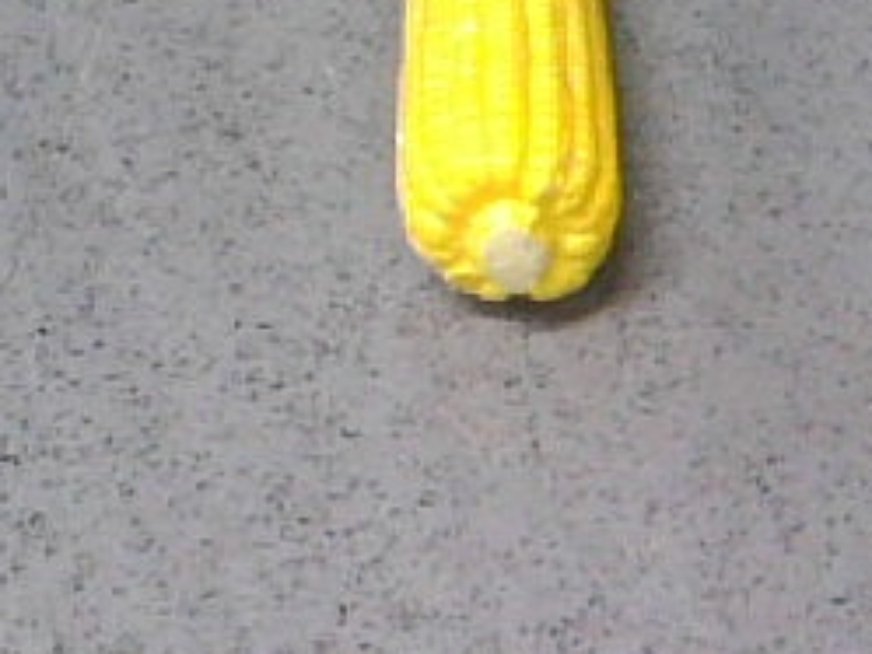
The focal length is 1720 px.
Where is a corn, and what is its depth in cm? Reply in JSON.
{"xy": [509, 145], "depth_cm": 36.5}
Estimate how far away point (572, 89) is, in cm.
38.2
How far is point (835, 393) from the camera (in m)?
0.380
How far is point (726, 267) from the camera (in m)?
0.404
